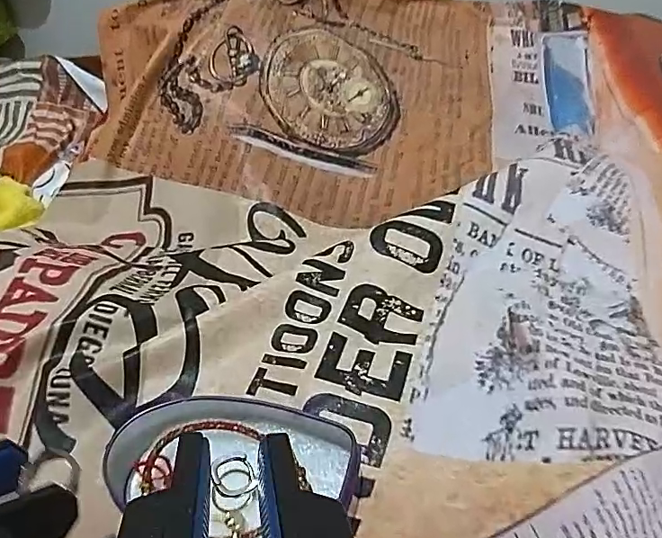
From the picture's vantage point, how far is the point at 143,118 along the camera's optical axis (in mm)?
447

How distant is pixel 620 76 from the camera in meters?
0.51

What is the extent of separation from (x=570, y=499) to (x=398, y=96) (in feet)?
1.31

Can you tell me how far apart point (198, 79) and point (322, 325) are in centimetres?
27.8

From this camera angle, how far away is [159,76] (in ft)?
1.48

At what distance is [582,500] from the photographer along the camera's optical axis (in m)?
0.18

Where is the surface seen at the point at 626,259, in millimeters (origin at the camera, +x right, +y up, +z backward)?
(188, 9, -315)

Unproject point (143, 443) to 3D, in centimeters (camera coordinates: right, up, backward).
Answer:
(-7.4, -6.9, -20.4)

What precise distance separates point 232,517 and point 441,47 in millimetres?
520

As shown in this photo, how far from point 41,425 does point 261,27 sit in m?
0.38

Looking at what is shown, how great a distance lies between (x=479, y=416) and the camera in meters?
0.23

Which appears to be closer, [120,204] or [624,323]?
[624,323]

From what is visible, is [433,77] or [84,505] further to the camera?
[433,77]

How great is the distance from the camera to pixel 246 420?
21.5cm

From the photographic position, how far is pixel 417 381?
0.25m

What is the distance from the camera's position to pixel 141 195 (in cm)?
43.7

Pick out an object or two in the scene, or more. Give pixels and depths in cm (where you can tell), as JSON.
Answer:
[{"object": "small silver ring", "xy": [237, 475]}, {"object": "box", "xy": [142, 435], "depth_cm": 20.6}]

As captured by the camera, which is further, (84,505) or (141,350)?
(141,350)
